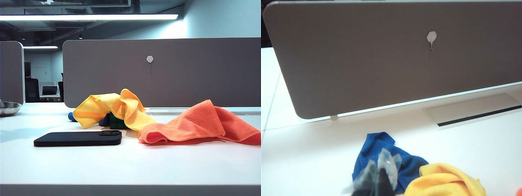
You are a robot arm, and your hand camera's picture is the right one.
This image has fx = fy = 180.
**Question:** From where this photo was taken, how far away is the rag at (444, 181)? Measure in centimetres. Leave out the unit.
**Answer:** 36.1

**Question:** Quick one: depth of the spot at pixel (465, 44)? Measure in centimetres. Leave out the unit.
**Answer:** 59.9

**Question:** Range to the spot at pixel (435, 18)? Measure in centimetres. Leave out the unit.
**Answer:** 51.4

